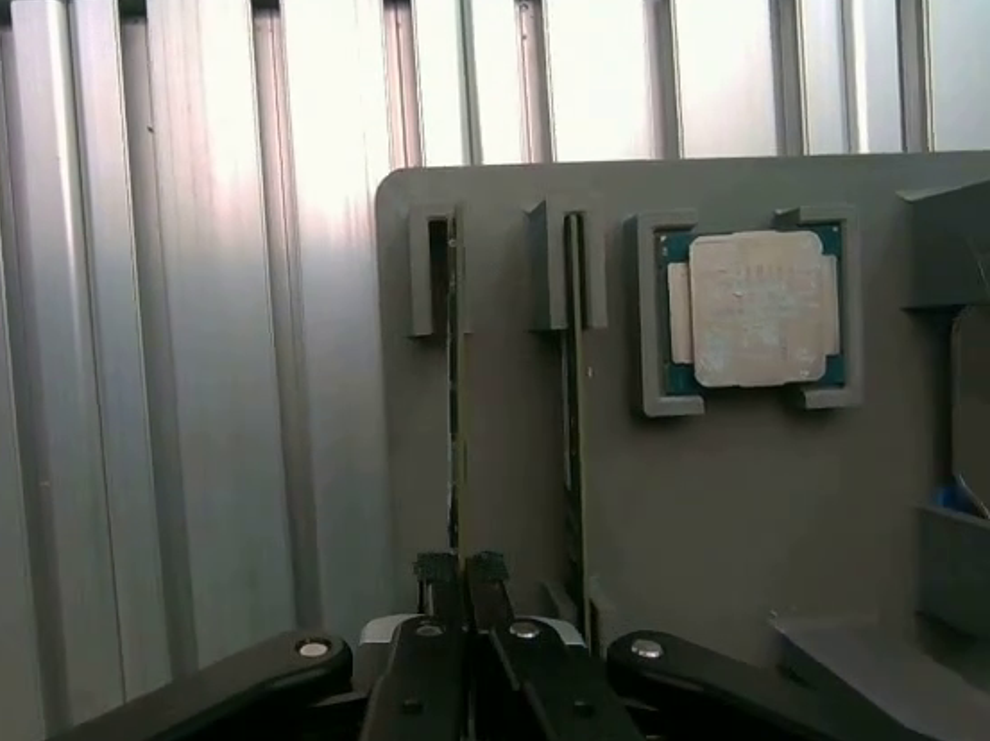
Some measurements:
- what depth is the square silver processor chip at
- 192 millimetres.
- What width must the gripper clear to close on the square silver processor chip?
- 42 millimetres.
